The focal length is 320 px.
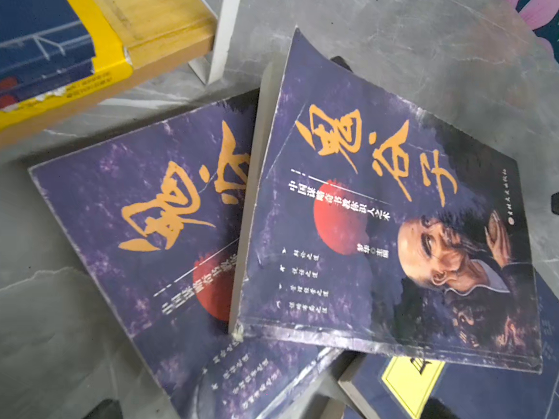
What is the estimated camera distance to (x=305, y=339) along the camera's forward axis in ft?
0.49

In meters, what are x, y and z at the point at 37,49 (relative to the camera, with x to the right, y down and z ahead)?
(-0.084, -0.052, 0.114)

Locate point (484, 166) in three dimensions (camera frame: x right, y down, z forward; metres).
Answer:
(0.150, -0.028, 0.240)

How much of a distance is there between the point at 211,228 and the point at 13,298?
0.301 ft

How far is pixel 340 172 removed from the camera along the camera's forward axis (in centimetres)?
18.3

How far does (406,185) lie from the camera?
0.668 ft

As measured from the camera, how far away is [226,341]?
150 millimetres

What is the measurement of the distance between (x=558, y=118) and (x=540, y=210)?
0.13 m

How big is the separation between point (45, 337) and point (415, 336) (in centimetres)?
18.5

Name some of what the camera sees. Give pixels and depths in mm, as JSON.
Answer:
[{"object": "navy book", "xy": [478, 406], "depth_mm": 190}]

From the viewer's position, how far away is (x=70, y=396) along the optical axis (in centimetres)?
13.4

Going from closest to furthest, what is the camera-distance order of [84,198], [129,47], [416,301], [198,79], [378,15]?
[84,198] → [129,47] → [416,301] → [198,79] → [378,15]

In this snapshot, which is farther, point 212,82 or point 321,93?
point 212,82

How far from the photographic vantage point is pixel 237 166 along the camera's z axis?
7.13 inches

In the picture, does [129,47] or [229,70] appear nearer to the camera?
[129,47]

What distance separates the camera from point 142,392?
0.473 feet

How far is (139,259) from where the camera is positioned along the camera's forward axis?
14.1 centimetres

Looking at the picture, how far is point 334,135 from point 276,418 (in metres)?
0.14
